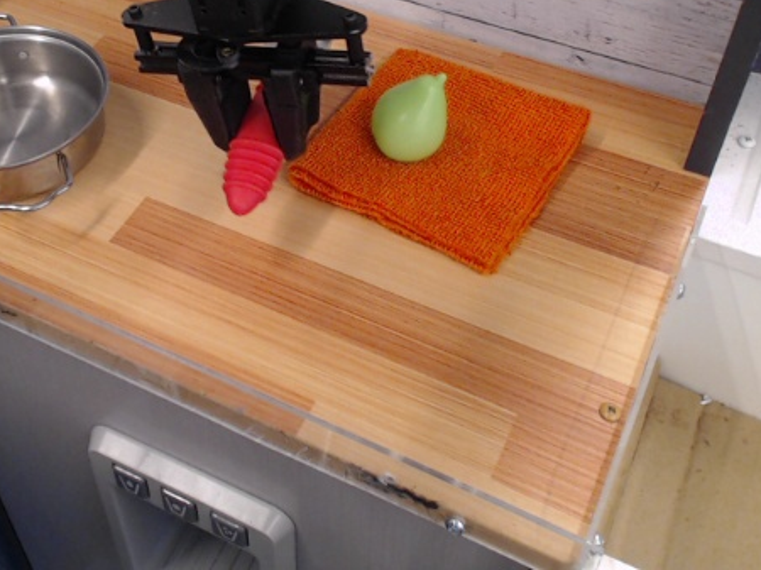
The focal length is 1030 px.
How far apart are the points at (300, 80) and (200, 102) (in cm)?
4.8
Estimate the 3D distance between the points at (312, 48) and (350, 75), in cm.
2.0
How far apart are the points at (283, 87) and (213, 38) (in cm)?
3.3
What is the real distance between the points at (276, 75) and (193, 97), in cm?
4.2
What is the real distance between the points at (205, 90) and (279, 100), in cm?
3.2
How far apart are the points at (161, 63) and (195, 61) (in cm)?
2.3
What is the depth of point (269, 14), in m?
0.395
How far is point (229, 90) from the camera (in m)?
0.435
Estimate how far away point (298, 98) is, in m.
0.405
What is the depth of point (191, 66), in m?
0.412
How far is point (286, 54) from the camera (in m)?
0.402
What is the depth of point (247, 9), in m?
0.383
